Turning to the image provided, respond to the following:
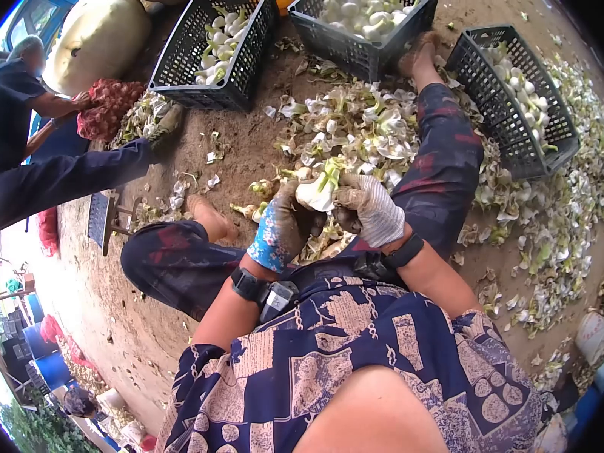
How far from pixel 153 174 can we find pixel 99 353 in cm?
174.2

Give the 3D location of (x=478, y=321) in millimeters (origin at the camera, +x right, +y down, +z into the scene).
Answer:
(244, 128, 229)

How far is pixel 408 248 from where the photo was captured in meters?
0.299

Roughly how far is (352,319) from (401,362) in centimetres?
9.7

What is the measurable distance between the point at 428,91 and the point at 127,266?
2.482ft

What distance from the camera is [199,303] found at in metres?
0.345

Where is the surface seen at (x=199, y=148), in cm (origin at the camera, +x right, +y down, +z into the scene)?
(-37.0, -28.6, 75.1)

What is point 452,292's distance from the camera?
0.266 metres

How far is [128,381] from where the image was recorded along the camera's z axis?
1111 millimetres

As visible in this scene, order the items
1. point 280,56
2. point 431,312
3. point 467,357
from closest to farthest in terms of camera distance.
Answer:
point 467,357 → point 431,312 → point 280,56

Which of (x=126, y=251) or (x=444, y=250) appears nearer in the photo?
(x=126, y=251)

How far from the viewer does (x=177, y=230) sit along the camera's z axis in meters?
0.387

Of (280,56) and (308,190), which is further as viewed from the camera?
(280,56)

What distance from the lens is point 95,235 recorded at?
2.392 feet

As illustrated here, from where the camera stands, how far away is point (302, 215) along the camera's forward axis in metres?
0.340

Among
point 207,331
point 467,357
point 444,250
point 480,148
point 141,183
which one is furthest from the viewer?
point 141,183

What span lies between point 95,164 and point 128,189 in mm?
397

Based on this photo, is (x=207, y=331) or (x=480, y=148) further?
(x=480, y=148)

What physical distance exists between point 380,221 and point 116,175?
80.8 centimetres

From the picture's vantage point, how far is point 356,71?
0.580m

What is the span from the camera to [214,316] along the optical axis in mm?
303

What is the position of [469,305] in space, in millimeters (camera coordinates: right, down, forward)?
(250, 116, 263)

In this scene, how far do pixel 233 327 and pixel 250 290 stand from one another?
63 millimetres
